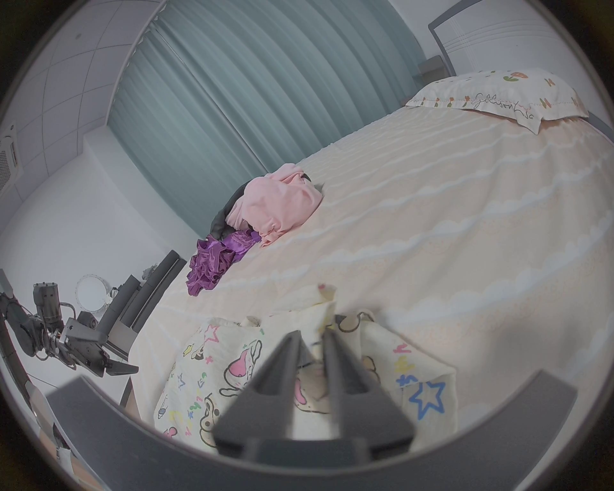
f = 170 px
- Checking: how far is the surface at (345, 305) from my camera right now (centimeters)? Tell me briefly.
- That's 14 cm.
- So how far away from us is the surface at (247, 162) in this picture (centimeters)? Tell me briefly.
- 144 cm from the camera.
- Estimate how far the surface at (164, 159) lies from the surface at (220, 105) in the physical scene. Give it in centimeters. Tell me briefly.
- Straight line: 107 cm.
- How far off is the surface at (272, 188) from whoever took this picture (centimeters)? Tell me briefly.
- That's 31 cm.
- How far is the surface at (272, 188) away from the surface at (345, 305) (centimeters)? Tell me briefly.
- My estimate is 25 cm.
- Which of the surface at (220, 105) and the surface at (164, 159) is at the front, depth-wise? Tell me briefly.
- The surface at (220, 105) sits closer.
- In this photo, does the surface at (187, 206) lie less than 100 cm from the point the shot was taken from? Reply YES or NO.
- NO.
- How far from the camera would you say the surface at (287, 167) is (centimeters)? Tell me briefly.
- The surface at (287, 167) sits about 37 cm away.
